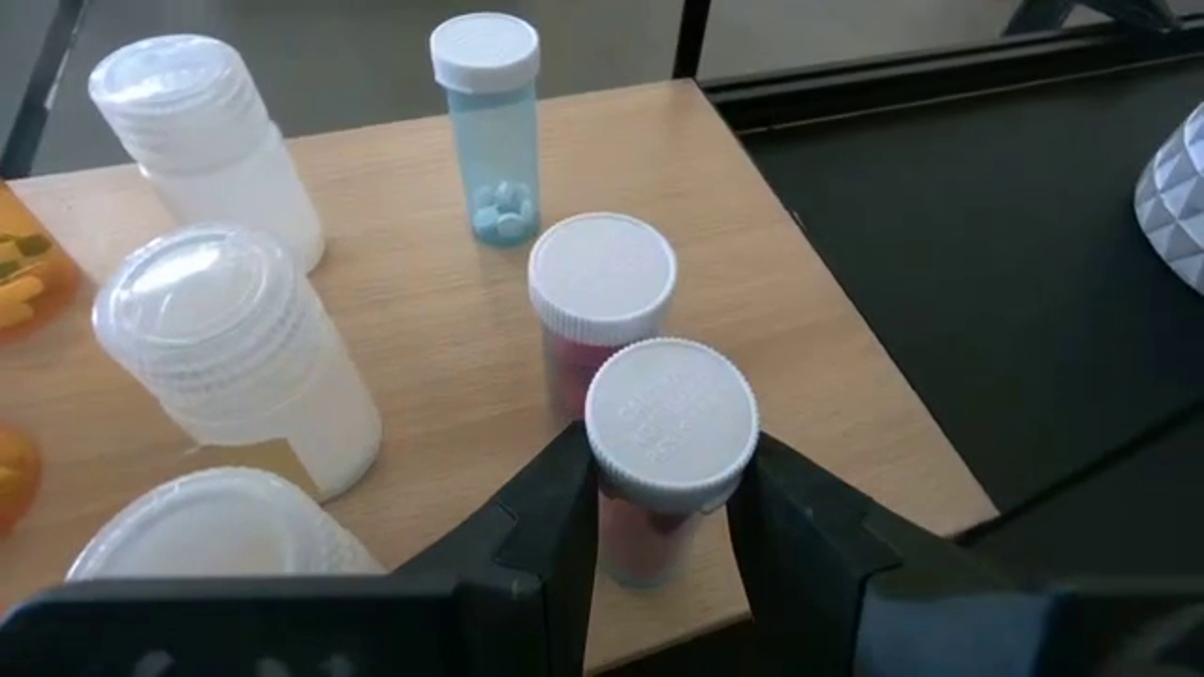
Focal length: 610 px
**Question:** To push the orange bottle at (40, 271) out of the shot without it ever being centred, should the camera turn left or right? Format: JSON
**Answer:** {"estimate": "right"}

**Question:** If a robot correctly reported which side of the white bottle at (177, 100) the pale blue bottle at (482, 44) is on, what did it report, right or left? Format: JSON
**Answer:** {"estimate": "right"}

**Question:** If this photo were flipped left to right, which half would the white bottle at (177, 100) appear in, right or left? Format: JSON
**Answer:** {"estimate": "right"}

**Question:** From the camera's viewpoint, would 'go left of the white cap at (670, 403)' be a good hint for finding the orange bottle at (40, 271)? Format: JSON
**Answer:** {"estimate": "yes"}

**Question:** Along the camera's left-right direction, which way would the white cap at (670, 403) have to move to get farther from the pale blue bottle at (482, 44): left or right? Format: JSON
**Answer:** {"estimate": "right"}

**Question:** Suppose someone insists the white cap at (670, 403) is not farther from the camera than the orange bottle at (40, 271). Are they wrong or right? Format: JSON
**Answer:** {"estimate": "right"}

